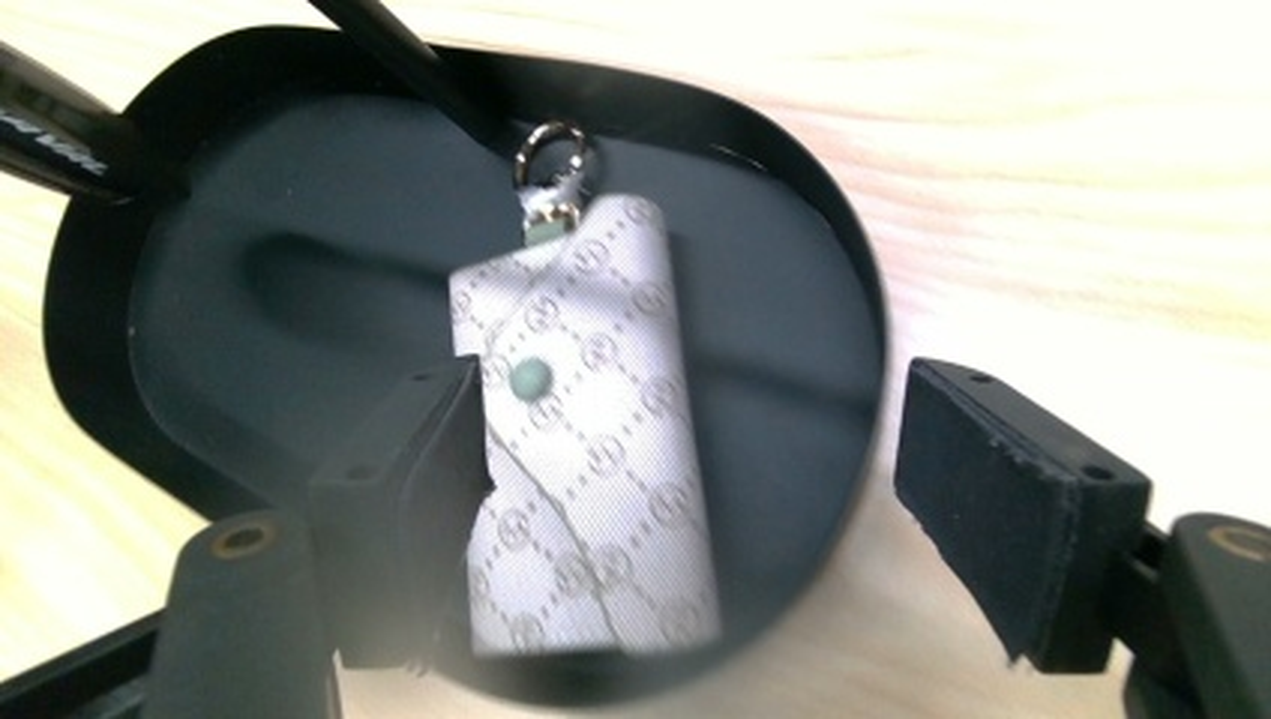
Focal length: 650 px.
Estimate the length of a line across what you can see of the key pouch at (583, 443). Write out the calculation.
True size ≈ 13.0 cm
Endpoints: (566, 175), (596, 648)
Apparent size = √((596 - 566)² + (648 - 175)²) = 474 px
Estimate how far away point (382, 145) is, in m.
0.23
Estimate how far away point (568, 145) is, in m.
0.20
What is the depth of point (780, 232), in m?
0.17
